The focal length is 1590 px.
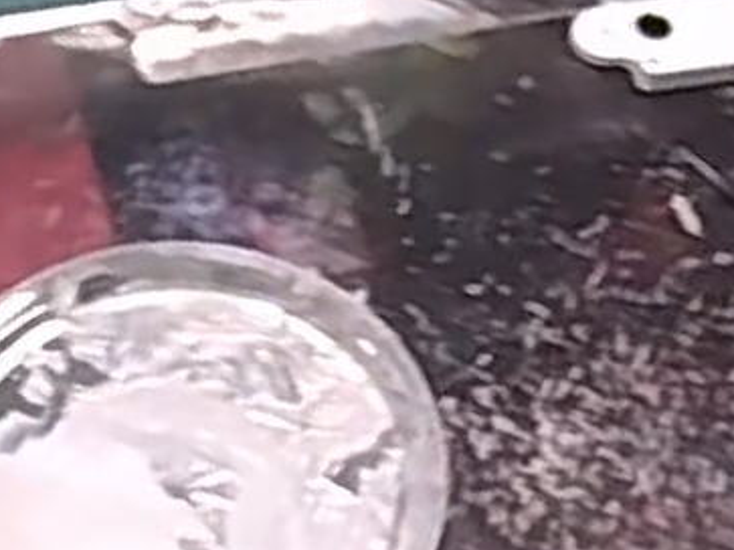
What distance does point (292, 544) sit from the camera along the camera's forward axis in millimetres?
379

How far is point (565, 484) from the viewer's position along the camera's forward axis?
0.399m

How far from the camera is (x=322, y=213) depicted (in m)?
0.445

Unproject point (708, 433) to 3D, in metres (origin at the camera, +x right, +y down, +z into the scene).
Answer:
(0.087, 0.041, 0.410)

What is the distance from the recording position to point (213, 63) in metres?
0.475

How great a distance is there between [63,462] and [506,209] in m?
0.151

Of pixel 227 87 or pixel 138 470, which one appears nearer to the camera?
pixel 138 470

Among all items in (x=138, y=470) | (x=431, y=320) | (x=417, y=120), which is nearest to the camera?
(x=138, y=470)

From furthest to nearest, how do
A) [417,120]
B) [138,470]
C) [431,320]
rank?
[417,120] > [431,320] > [138,470]

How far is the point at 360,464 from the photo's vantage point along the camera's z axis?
1.305ft

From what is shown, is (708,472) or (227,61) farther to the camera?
(227,61)

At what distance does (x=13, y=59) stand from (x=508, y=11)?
15.1 cm

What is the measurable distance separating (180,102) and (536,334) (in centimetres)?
12.6

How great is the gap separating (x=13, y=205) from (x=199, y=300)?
0.061 metres

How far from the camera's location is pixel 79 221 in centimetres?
43.8

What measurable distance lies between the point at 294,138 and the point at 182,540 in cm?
14.0

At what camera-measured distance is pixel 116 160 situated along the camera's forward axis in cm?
45.1

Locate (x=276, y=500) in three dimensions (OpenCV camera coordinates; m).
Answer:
(-0.022, 0.054, 0.382)

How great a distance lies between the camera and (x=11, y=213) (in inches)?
17.24

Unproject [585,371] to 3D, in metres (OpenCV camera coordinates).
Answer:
(0.057, 0.025, 0.419)

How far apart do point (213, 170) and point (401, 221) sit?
0.182 feet

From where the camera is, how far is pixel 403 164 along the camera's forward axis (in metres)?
0.457

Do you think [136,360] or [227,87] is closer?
[136,360]
